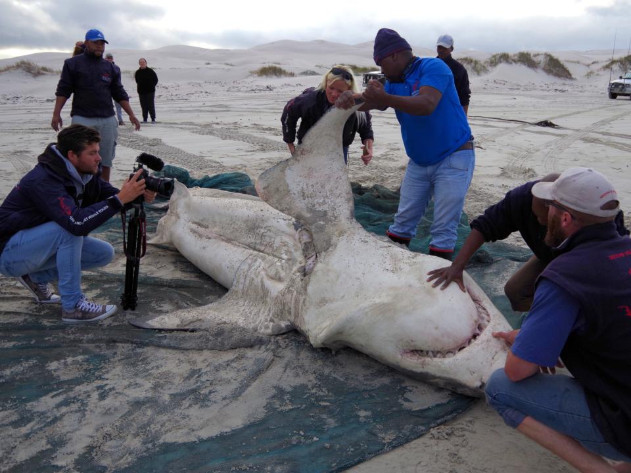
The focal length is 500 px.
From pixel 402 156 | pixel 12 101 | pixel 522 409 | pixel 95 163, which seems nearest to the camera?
pixel 522 409

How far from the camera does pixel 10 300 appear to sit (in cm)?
389

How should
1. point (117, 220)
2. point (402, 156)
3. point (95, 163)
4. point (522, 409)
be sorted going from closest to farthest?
1. point (522, 409)
2. point (95, 163)
3. point (117, 220)
4. point (402, 156)

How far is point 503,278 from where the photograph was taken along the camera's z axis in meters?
4.37

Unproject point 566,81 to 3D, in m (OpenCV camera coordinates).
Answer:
(18.07, -11.20, 36.22)

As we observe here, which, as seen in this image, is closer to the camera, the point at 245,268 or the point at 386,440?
the point at 386,440

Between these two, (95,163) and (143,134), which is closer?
(95,163)

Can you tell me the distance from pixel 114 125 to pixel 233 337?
156 inches

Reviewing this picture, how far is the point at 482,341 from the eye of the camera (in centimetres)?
264

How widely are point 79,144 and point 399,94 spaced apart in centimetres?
236

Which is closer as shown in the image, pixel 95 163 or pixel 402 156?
pixel 95 163

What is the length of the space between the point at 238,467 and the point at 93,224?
1916 millimetres

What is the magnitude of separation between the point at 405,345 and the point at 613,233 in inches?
49.0

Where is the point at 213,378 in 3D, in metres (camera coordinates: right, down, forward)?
(-0.62, 0.86, 3.04)

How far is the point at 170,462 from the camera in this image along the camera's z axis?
2.41m

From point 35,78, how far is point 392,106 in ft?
95.5

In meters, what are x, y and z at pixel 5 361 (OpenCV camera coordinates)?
(-1.92, 0.77, 3.11)

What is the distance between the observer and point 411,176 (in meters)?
4.19

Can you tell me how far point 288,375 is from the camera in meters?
3.07

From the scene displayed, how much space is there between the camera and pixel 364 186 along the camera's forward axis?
7.02m

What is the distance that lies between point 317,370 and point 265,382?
324mm

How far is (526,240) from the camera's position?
3078 mm

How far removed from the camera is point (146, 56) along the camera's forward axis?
50.2 meters
